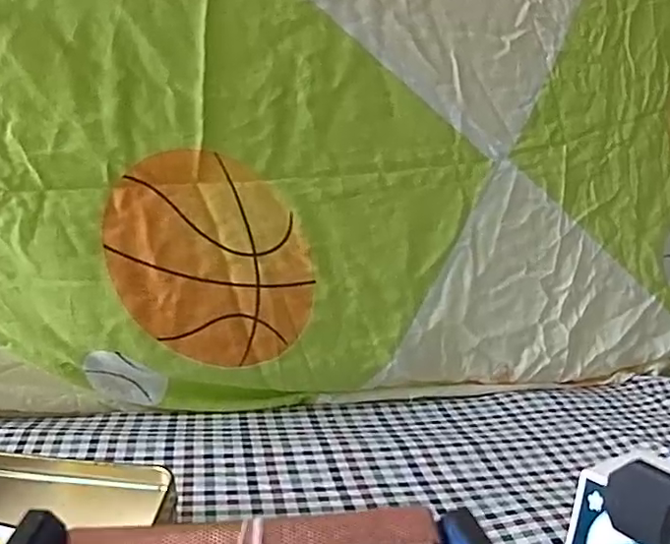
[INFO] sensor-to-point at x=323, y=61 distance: 43.1 cm
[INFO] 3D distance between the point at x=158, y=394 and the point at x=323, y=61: 28.6 cm
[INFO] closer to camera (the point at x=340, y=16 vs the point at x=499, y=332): the point at x=340, y=16
